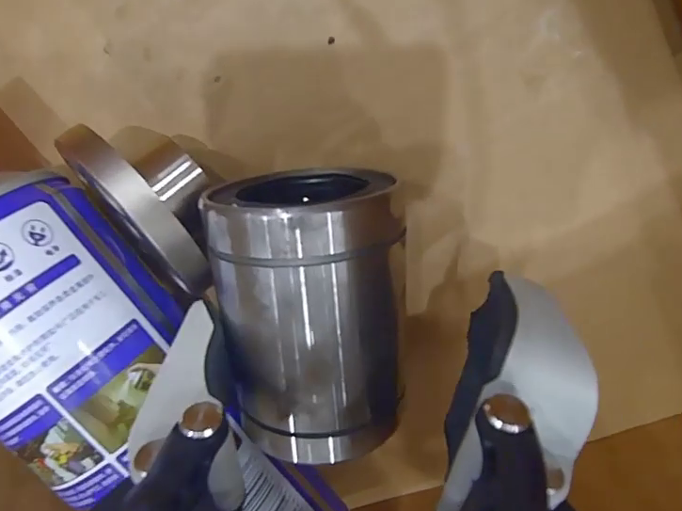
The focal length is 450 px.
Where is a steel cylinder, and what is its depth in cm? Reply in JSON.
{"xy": [302, 316], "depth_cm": 9.6}
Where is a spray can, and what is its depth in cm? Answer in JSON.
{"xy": [19, 316], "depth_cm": 10.6}
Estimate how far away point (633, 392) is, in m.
0.153
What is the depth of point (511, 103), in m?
0.118
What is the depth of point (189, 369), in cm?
9.9
